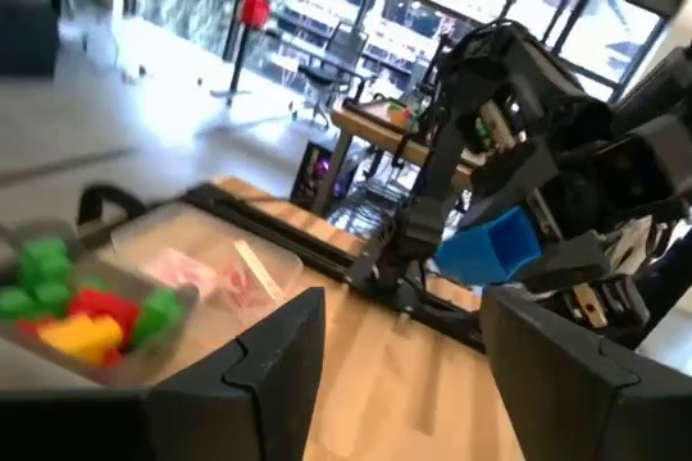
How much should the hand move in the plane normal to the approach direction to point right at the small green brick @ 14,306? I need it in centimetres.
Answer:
Left 34.2 centimetres, down 13.7 centimetres.
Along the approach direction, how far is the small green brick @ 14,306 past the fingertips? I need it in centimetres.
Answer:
23.7 centimetres.
